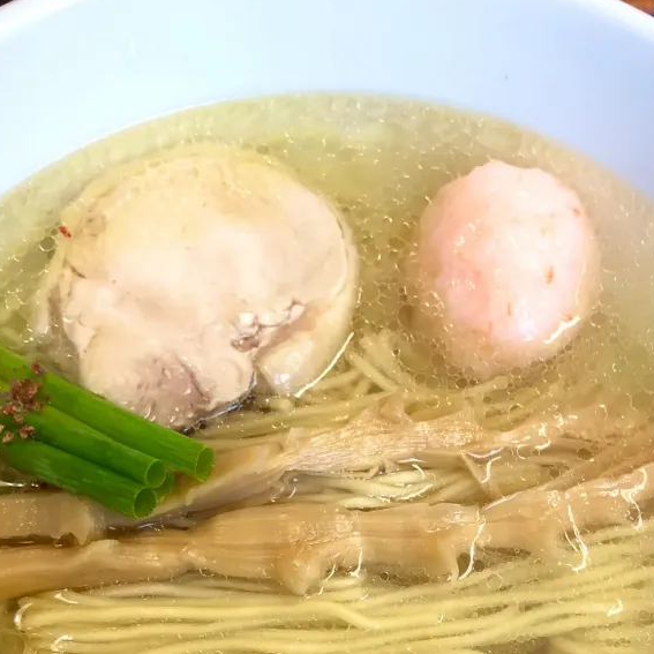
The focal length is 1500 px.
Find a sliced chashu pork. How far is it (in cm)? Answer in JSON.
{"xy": [201, 282], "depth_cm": 27.6}
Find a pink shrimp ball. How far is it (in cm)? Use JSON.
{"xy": [502, 270], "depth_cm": 26.6}
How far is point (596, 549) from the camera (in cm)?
27.1
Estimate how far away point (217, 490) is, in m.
0.267
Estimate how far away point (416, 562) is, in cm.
26.8
